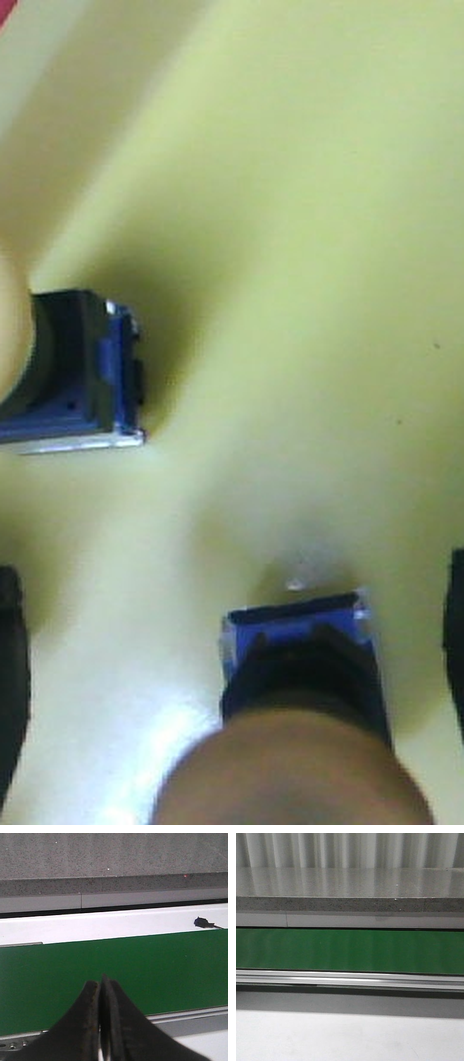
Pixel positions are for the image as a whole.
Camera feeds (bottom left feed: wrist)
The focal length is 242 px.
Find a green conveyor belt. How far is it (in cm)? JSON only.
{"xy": [139, 967], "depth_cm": 36.8}
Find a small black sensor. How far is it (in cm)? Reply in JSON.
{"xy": [201, 922], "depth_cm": 56.0}
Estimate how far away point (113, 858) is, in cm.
58.7
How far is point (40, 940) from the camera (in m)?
0.503
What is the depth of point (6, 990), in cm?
32.9
